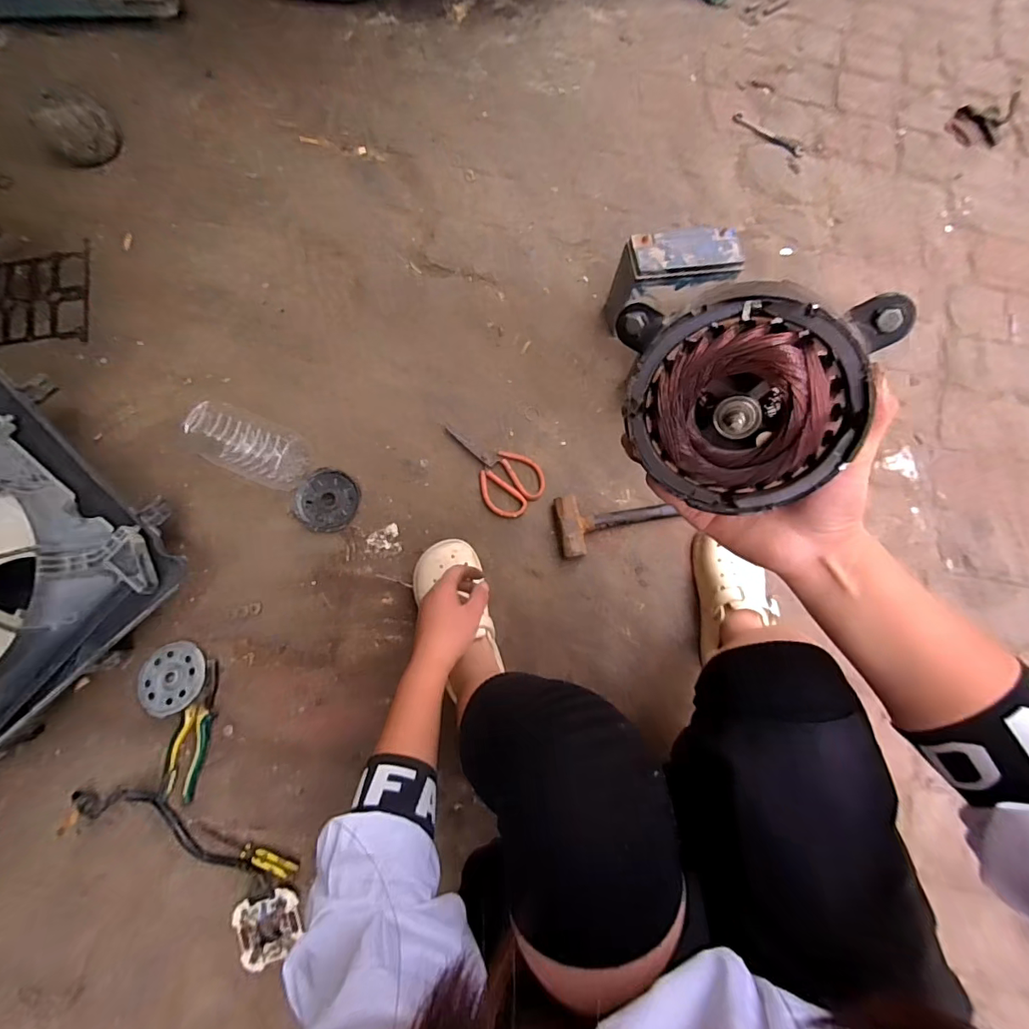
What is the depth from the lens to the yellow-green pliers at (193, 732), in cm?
73.6
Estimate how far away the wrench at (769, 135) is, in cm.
103.7
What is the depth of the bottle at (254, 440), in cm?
79.0
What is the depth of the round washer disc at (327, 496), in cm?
82.0
